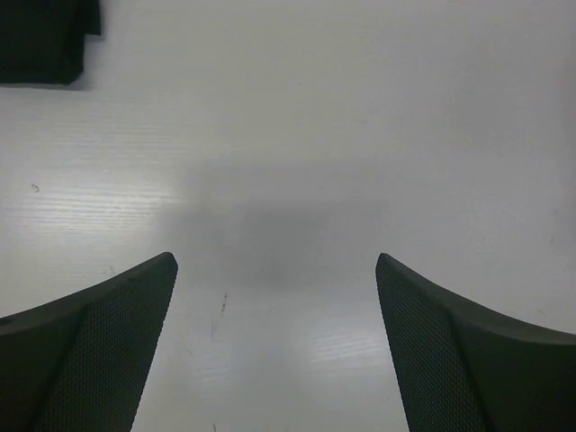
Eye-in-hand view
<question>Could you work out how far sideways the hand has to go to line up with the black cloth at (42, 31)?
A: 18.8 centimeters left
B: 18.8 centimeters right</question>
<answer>A</answer>
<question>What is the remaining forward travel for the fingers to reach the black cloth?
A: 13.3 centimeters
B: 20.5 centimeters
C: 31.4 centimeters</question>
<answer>B</answer>
